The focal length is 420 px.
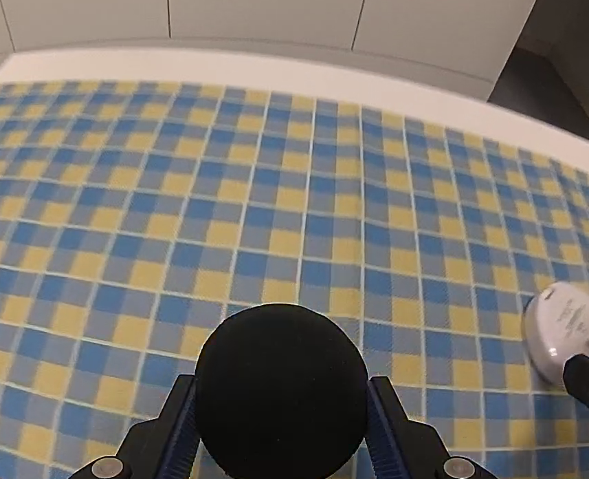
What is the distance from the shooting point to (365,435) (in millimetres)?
103

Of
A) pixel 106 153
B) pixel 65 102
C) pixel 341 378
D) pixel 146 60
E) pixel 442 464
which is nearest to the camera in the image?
pixel 442 464

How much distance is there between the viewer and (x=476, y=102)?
295 mm

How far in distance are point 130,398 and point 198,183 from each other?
0.11 meters

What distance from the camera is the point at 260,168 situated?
0.22 metres

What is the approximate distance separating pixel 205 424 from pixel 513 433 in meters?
0.14

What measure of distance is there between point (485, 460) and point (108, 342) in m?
0.17

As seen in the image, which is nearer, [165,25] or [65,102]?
[65,102]

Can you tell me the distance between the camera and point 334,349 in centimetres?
11.0

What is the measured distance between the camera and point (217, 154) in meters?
0.22

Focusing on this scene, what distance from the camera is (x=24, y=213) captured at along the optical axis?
0.605ft

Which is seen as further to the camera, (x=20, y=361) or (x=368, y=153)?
(x=368, y=153)

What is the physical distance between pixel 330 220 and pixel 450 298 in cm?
6.9

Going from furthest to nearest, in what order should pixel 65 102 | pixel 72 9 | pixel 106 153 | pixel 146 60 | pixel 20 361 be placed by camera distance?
pixel 72 9 → pixel 146 60 → pixel 65 102 → pixel 106 153 → pixel 20 361

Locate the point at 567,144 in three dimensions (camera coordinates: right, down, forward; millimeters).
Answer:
(227, -85, 293)

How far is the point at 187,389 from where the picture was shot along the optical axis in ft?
0.33

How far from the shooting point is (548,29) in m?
1.42

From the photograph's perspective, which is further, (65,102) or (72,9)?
(72,9)

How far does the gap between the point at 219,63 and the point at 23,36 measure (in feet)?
3.36

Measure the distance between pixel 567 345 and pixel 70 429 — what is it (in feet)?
0.73

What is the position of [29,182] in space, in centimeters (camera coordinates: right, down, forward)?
(-14.3, -3.4, 19.6)

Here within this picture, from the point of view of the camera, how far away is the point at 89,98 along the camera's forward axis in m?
0.24

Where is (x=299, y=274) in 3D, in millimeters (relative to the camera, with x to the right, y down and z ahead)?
(2, 15, 186)
